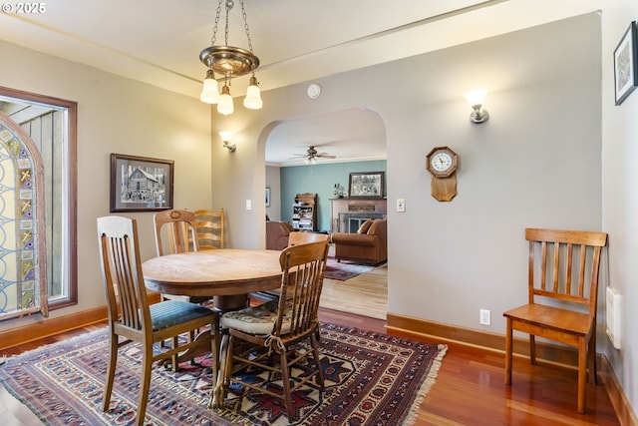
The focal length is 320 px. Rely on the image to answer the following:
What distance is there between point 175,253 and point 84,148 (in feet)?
4.70

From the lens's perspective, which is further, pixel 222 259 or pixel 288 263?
pixel 222 259

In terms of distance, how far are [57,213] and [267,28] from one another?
2609mm

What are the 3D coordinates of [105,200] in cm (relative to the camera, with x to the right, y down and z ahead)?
(-217, -13, 320)

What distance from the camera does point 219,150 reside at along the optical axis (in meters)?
4.10

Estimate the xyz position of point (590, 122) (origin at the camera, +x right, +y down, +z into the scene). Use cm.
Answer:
(186, -62, 216)

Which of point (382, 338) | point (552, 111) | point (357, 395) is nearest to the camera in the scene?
point (357, 395)

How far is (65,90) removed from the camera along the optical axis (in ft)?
9.48

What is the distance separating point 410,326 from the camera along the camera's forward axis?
2826mm

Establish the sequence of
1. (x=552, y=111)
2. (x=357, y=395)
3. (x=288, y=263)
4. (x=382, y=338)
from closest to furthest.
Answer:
1. (x=288, y=263)
2. (x=357, y=395)
3. (x=552, y=111)
4. (x=382, y=338)

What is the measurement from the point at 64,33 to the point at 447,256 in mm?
3579

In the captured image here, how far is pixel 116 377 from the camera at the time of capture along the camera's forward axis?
6.89 ft

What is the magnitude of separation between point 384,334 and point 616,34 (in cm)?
260

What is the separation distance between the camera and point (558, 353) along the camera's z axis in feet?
7.39

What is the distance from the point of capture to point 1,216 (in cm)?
262

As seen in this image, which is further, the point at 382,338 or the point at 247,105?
the point at 382,338

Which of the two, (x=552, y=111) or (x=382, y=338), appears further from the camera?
(x=382, y=338)

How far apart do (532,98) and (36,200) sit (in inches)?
162

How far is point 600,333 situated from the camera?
212 centimetres

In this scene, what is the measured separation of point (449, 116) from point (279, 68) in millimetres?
1660

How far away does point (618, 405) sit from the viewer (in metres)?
1.72

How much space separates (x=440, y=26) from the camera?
2363 millimetres

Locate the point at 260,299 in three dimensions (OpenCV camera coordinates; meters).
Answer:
(-0.70, 1.04, 3.79)
